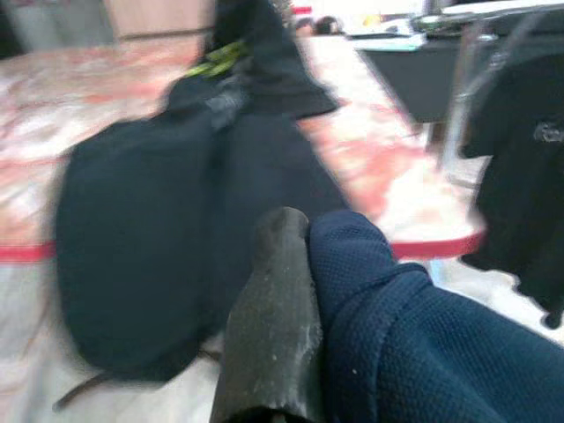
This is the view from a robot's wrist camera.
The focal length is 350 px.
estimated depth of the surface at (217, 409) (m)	0.064
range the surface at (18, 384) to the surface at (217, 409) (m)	1.123
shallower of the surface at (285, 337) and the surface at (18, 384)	surface at (285, 337)
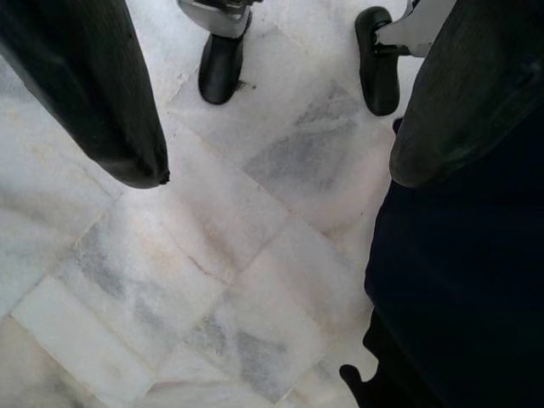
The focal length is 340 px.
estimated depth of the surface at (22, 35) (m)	0.063
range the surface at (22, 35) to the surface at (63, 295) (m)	0.698
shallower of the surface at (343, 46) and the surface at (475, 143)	surface at (475, 143)
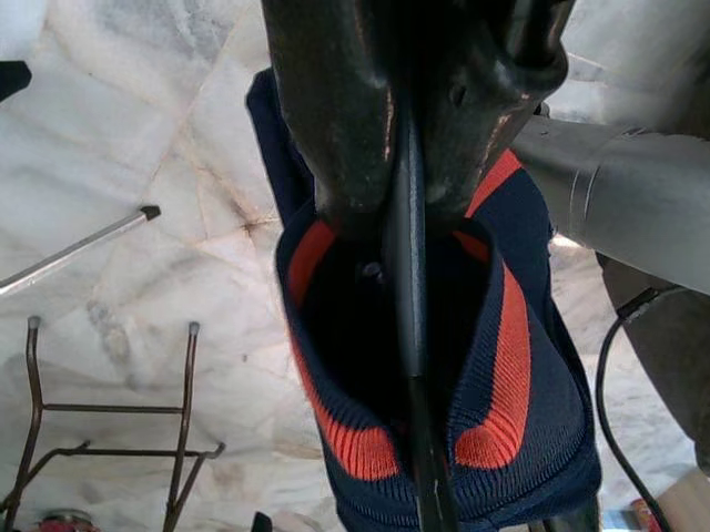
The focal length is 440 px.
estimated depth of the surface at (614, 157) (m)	0.290
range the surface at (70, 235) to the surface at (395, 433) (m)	1.067
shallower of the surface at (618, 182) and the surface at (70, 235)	surface at (618, 182)
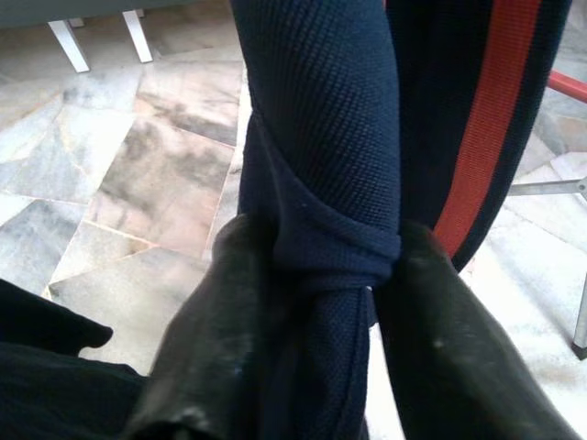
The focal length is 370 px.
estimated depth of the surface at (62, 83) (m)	1.030
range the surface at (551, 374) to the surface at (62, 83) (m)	1.372
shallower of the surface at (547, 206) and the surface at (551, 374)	surface at (551, 374)
